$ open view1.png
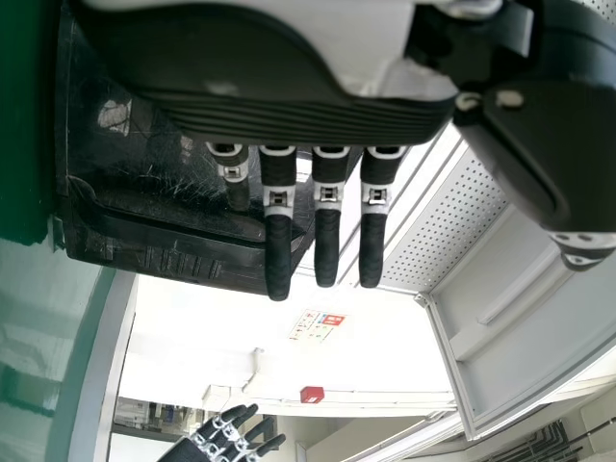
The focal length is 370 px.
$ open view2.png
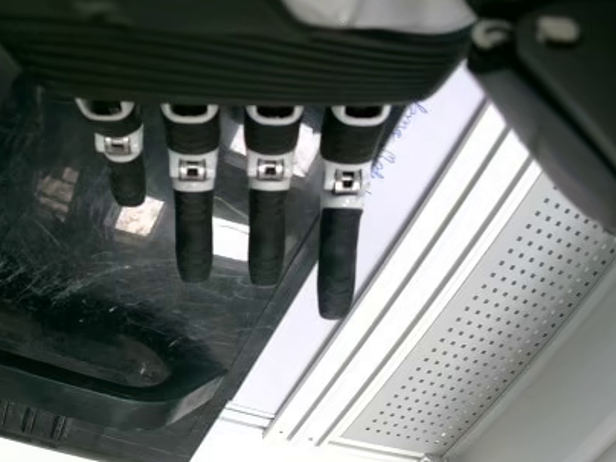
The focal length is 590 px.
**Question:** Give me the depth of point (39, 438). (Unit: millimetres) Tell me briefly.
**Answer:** About 297 mm.

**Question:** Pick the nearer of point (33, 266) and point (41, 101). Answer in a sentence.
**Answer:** Point (41, 101) is nearer.

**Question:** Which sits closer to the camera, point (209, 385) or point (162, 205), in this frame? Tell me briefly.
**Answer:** Looks like point (162, 205).

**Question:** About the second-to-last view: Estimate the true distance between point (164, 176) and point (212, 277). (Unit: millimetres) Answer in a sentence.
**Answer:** I get 126 mm.

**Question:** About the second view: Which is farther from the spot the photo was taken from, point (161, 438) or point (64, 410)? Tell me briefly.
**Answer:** point (161, 438)

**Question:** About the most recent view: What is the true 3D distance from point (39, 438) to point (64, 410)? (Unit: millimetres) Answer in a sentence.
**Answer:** My estimate is 84 mm.

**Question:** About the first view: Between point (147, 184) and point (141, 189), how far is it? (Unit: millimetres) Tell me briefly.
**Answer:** Close to 8 mm.

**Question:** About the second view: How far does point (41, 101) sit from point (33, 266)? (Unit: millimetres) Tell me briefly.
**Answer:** roughly 76 mm

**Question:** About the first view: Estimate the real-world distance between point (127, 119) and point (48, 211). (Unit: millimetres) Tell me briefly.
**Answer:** Around 150 mm.

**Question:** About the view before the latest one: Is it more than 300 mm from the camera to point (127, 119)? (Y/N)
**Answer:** N

